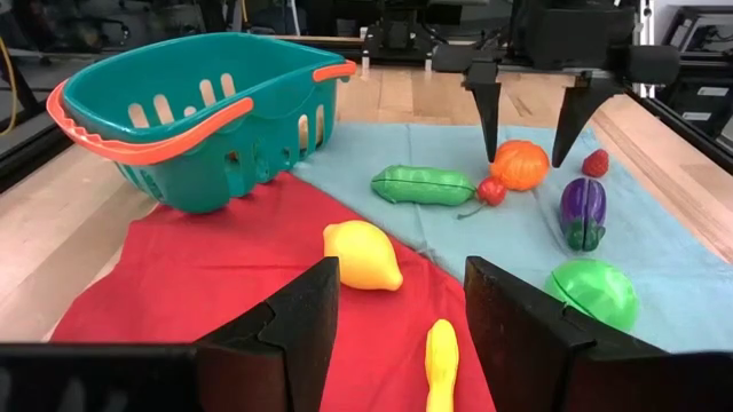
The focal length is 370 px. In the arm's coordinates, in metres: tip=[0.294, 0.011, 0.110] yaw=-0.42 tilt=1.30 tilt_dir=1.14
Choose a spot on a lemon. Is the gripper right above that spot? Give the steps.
Lemon: at (361, 254)
Going straight down, the gripper lands: below the image
Gap right in the image ≈ -0.015 m
Gap up in the image ≈ 0.096 m
Image right, in the arm's axes = (cos(yaw), sin(yaw)) = (cos(-0.42), sin(-0.42)) = (0.913, -0.408)
Image up, in the arm's axes = (-sin(yaw), cos(yaw)) = (0.408, 0.913)
Move = gap right × image right + gap up × image up = -0.015 × (0.913, -0.408) + 0.096 × (0.408, 0.913) = (0.025, 0.094) m
Target = tip + move = (0.294, 0.011) + (0.025, 0.094) = (0.319, 0.105) m
Distance to move = √(0.025² + 0.094²) = 0.097 m
Lined up (within 0.02 m)? 0.097 ≥ 0.02, so no
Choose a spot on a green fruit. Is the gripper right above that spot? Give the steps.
Green fruit: at (593, 290)
Going straight down, the gripper lands: below the image
Gap right in the image ≈ 0.115 m
Gap up in the image ≈ 0.063 m
Image right, in the arm's axes = (cos(yaw), sin(yaw)) = (cos(-0.42), sin(-0.42)) = (0.913, -0.408)
Image up, in the arm's axes = (-sin(yaw), cos(yaw)) = (0.408, 0.913)
Move = gap right × image right + gap up × image up = 0.115 × (0.913, -0.408) + 0.063 × (0.408, 0.913) = (0.131, 0.011) m
Target = tip + move = (0.294, 0.011) + (0.131, 0.011) = (0.425, 0.022) m
Distance to move = √(0.131² + 0.011²) = 0.131 m
Lined up (within 0.02 m)? 0.131 ≥ 0.02, so no
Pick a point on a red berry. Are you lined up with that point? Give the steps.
Red berry: at (596, 163)
Going straight down, the gripper lands: below the image
Gap right in the image ≈ 0.212 m
Gap up in the image ≈ 0.243 m
Image right, in the arm's axes = (cos(yaw), sin(yaw)) = (cos(-0.42), sin(-0.42)) = (0.913, -0.408)
Image up, in the arm's axes = (-sin(yaw), cos(yaw)) = (0.408, 0.913)
Move = gap right × image right + gap up × image up = 0.212 × (0.913, -0.408) + 0.243 × (0.408, 0.913) = (0.293, 0.135) m
Target = tip + move = (0.294, 0.011) + (0.293, 0.135) = (0.587, 0.146) m
Distance to move = √(0.293² + 0.135²) = 0.323 m
Lined up (within 0.02 m)? 0.323 ≥ 0.02, so no
